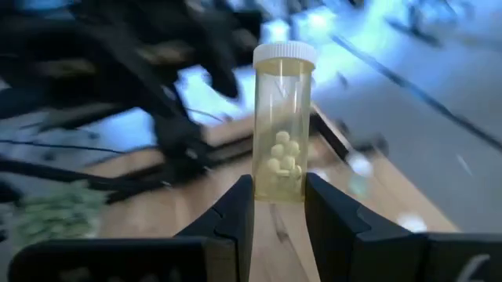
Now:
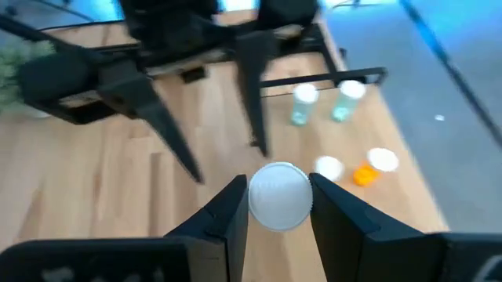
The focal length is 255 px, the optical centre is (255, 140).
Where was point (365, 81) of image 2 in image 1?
[369, 152]
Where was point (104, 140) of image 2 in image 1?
hidden
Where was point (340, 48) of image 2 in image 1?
[341, 124]
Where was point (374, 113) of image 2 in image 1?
[389, 181]
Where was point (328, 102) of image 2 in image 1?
[341, 180]
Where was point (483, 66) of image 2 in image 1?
[481, 106]
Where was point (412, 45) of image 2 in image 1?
[405, 104]
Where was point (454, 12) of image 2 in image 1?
[431, 69]
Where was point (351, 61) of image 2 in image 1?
[353, 131]
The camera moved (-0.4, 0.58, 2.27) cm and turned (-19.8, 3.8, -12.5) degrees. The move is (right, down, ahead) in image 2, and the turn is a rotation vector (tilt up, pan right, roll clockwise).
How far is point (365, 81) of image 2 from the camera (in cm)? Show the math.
Match in image 1: (369, 152)
Lens distortion: small
Without the rotation = (369, 152) rotated by (19.8, -3.8, 12.5) degrees = (356, 86)
Shift in x = 356 - 365 = -9 px, too small to triangulate
Depth ~ 38.9 cm
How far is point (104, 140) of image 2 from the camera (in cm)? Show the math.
Match in image 1: hidden, so can't triangulate
Depth ~ 50.8 cm
